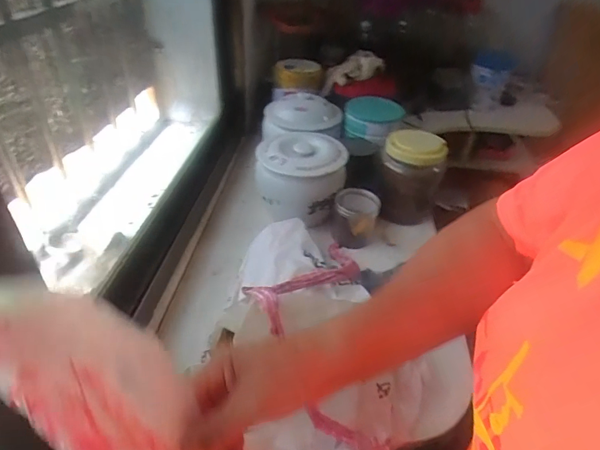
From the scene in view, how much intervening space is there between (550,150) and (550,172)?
48.65 inches

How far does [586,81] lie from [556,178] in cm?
134.7

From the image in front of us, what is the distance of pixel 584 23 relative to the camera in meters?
1.30

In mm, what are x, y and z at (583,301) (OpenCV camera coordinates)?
(162, 44, 230)

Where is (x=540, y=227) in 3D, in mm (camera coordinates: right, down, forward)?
(187, 2, 313)

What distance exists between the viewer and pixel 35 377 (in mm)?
192

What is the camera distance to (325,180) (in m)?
0.72

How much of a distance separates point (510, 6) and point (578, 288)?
129.5 centimetres

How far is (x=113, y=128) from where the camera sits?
850mm

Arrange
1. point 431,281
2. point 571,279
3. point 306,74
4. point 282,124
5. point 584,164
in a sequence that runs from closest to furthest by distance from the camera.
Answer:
point 571,279, point 584,164, point 431,281, point 282,124, point 306,74

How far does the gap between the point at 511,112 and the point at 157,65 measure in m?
1.07

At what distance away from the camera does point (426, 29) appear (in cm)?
120.3

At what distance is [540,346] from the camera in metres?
0.25

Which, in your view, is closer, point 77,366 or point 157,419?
point 77,366

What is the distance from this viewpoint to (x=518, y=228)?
33.8cm

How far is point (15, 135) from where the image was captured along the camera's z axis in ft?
2.02

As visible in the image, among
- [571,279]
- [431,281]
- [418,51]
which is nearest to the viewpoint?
[571,279]

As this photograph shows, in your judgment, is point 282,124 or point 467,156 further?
point 467,156

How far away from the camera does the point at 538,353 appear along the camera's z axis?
0.24 metres

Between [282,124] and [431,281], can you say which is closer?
[431,281]

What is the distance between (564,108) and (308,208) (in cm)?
111.8

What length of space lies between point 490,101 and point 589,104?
399 millimetres

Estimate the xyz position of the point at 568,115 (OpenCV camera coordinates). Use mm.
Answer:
(901, -370, 1349)
